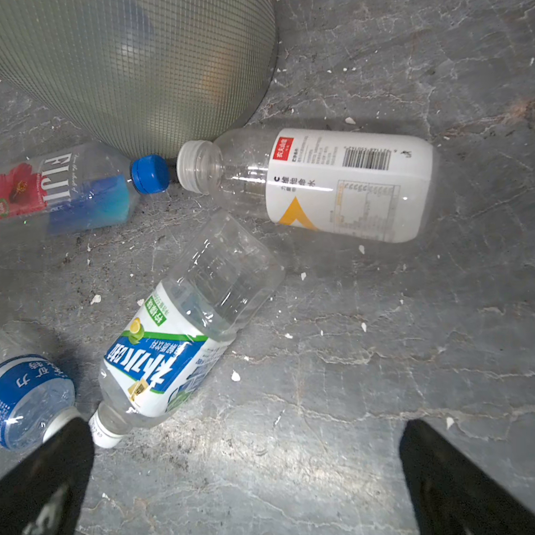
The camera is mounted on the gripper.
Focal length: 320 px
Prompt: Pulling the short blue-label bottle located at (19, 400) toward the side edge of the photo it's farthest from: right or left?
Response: right

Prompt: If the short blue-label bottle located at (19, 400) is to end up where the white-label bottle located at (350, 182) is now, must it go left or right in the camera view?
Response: right

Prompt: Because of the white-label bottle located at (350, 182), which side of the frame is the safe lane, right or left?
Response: left

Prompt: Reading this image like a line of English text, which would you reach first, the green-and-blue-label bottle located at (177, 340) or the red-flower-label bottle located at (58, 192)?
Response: the red-flower-label bottle

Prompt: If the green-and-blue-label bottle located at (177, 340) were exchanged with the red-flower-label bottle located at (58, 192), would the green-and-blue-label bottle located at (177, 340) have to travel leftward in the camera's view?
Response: yes

